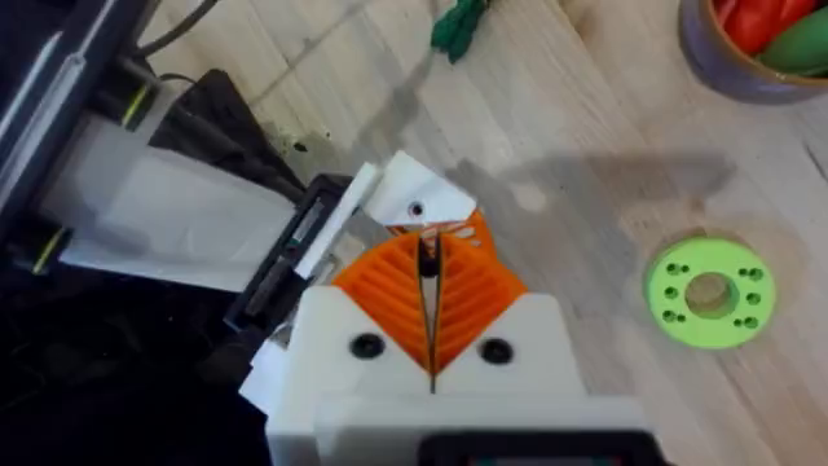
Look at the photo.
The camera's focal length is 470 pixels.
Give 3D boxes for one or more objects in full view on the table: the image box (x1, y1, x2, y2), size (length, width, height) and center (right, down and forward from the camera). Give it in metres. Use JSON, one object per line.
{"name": "lime green ring", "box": [644, 237, 776, 350], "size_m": [0.089, 0.087, 0.021], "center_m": [0.233, 0.046, 0.376]}

